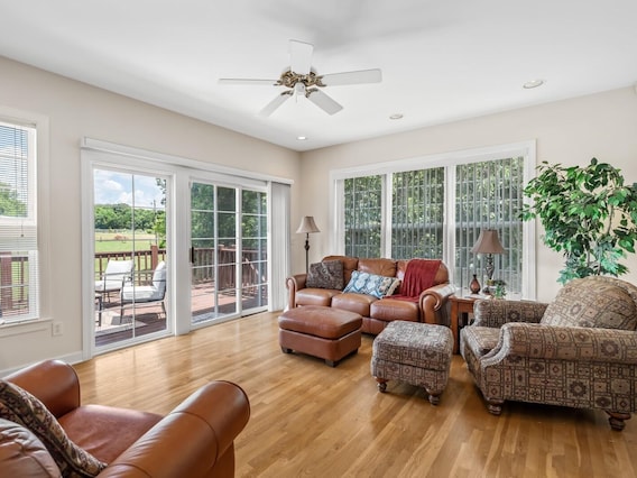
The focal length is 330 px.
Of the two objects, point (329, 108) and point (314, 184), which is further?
point (314, 184)

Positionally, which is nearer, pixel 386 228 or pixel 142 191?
pixel 142 191

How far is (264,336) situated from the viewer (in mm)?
3960

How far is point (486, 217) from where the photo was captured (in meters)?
4.20

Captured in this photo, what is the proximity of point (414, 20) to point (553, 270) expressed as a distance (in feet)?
9.89

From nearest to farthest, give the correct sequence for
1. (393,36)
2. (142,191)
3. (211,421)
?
1. (211,421)
2. (393,36)
3. (142,191)

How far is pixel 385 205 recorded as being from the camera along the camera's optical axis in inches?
197

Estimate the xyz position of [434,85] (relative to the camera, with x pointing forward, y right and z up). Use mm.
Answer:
(3263, 1117, 1483)

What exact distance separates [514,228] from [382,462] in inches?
128

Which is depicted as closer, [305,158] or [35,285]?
[35,285]

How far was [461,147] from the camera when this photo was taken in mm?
4291

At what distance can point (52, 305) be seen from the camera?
9.50 ft

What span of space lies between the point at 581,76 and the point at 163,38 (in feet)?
11.9

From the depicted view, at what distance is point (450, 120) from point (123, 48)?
365 centimetres

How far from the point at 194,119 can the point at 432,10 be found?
297 cm

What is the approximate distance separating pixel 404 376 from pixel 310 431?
823 mm

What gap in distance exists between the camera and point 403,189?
15.9ft

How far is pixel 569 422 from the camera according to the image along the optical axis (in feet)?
7.27

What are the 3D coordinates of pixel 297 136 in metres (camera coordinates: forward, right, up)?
(4.85, -0.31, 1.50)

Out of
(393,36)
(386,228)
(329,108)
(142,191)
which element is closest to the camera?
(393,36)

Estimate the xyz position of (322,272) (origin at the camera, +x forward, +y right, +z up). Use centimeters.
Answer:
(466, 5, -46)

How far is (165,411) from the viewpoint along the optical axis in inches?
88.6

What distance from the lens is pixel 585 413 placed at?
2.33 metres
